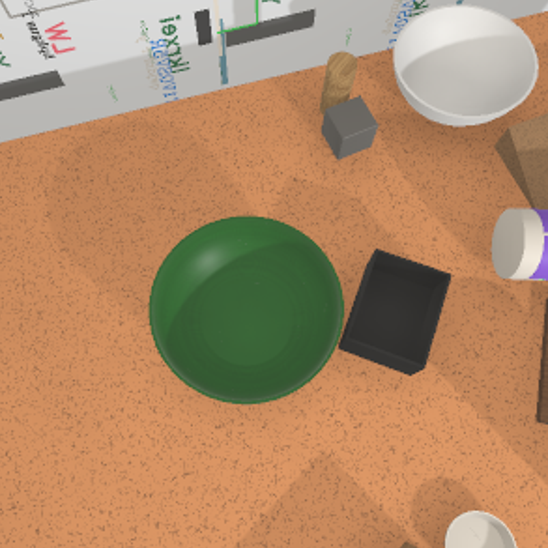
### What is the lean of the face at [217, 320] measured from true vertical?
~90°

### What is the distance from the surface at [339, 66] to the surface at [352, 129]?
~2.3 inches

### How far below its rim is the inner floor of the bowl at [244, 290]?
~2.0 inches

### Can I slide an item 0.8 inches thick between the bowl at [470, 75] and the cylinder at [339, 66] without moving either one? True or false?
True

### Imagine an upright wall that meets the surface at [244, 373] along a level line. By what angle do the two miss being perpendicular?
~34°

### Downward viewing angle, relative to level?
~71°

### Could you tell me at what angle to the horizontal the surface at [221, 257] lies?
~44°

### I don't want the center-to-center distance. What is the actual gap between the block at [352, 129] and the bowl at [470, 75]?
~1.5 inches

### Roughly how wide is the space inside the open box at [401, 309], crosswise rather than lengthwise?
~2.4 inches

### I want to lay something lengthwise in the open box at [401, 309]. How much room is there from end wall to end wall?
~3.2 inches

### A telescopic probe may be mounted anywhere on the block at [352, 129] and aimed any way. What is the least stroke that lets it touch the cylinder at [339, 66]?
~0.3 inches

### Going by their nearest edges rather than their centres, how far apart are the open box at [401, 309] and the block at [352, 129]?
~4.5 inches

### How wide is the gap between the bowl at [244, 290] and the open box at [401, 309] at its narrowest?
~0.3 inches

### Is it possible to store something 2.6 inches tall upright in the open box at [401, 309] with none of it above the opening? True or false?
False

